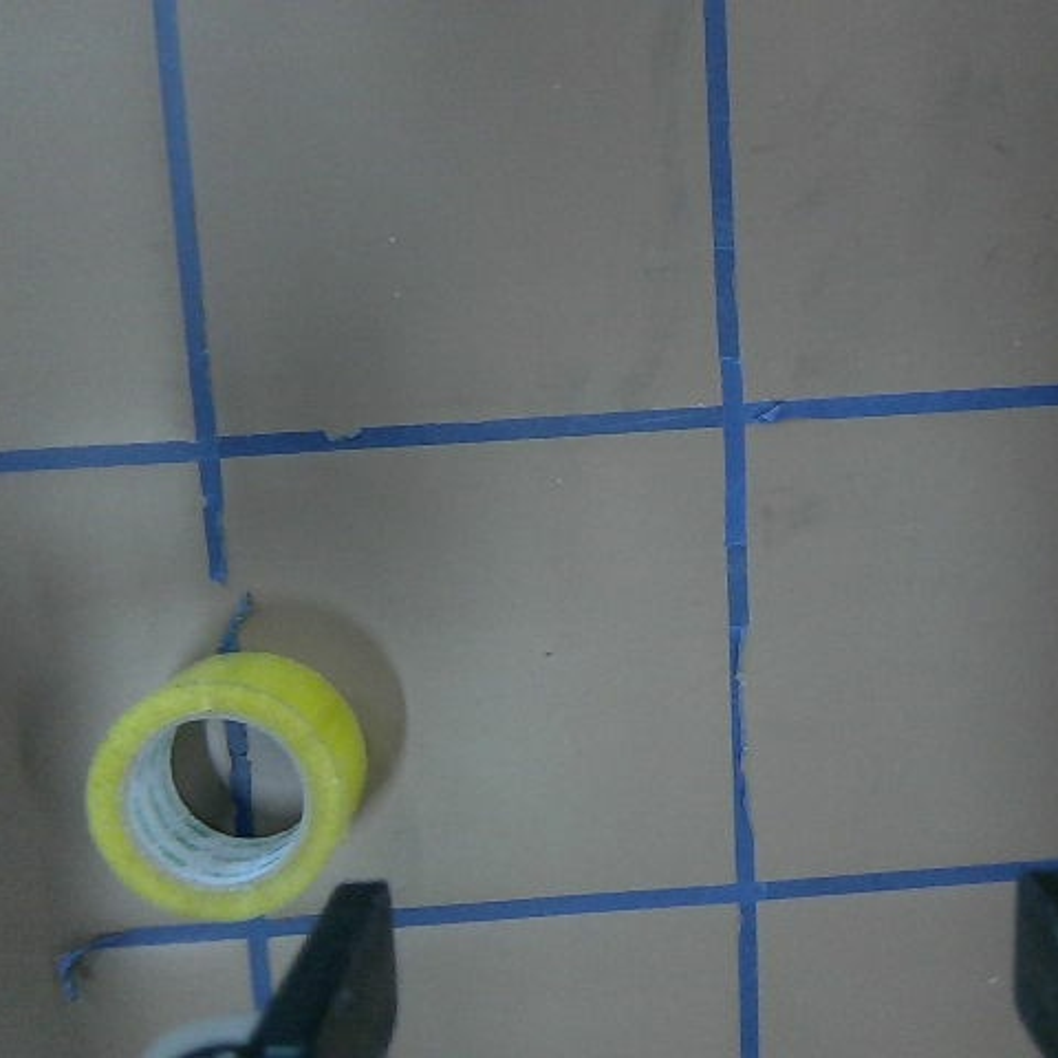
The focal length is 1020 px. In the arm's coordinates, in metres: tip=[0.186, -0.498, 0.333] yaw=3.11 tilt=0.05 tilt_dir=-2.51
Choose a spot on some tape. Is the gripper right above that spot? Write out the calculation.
Tape: pixel (199, 871)
Spot straight below the gripper: (625, 603)
Error right in the image ~ -0.195 m
Error up in the image ~ -0.111 m
Image right, in the arm's axes = (cos(yaw), sin(yaw)) = (cos(3.11), sin(3.11)) = (-1.000, 0.032)
Image up, in the arm's axes = (-sin(yaw), cos(yaw)) = (-0.032, -1.000)
Move = error right * image right + error up * image up = -0.195 * (-1.000, 0.032) + (-0.111) * (-0.032, -1.000) = (0.199, 0.105) m
Goal = tip + move = (0.186, -0.498) + (0.199, 0.105) = (0.385, -0.393) m
Length of the move = sqrt(0.199**2 + 0.105**2) = 0.225 m
Lined up (within 0.02 m)? 0.225 >= 0.02, so no
